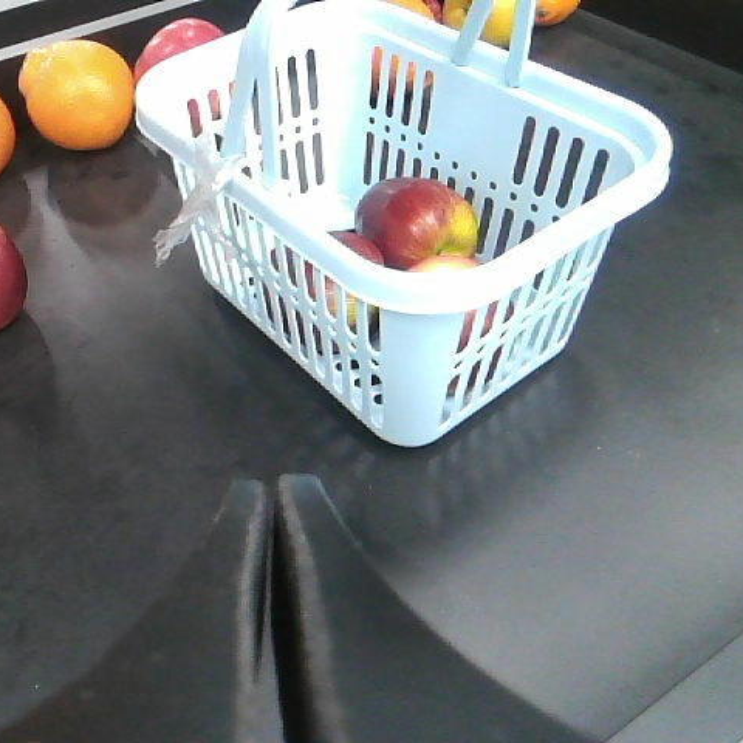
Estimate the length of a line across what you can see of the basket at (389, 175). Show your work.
Real size ≈ 23.2 cm
Endpoints: (250, 319), (530, 30)
Apparent size = √((530 − 250)² + (319 − 30)²) = 402 px
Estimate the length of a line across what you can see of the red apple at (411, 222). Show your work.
Real size ≈ 7.8 cm
Endpoints: (356, 222), (477, 222)
Apparent size = 477 − 356 = 121 px
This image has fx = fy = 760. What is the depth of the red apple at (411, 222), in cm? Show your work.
Distance = focal length × real size ÷ apparent size = 760 × 7.8 ÷ 121 = 49.0 cm
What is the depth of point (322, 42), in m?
0.525
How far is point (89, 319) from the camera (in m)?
0.547
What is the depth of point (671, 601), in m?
0.373
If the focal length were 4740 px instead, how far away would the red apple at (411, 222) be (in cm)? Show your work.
Distance = focal length × real size ÷ apparent size = 4740 × 7.8 ÷ 121 = 305.6 cm
